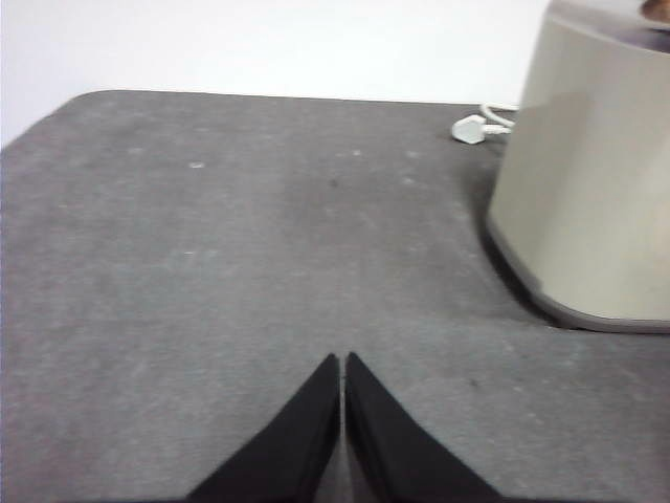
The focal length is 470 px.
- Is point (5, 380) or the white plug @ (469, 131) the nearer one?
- Point (5, 380)
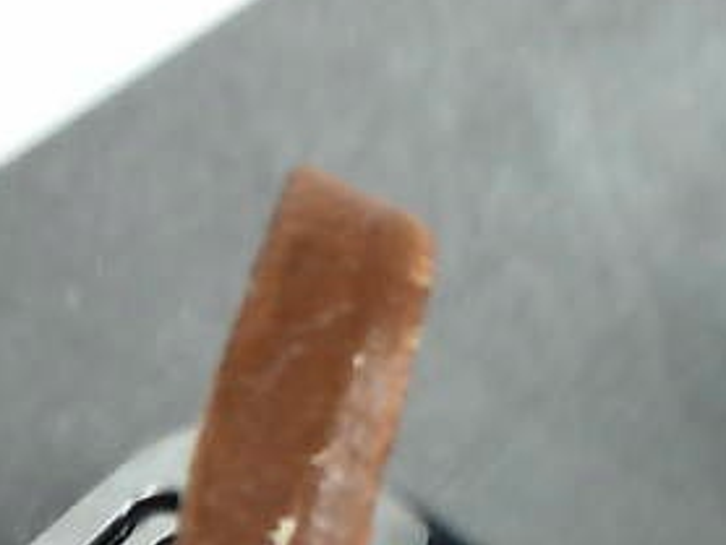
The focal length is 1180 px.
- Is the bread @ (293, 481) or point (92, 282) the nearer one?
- The bread @ (293, 481)
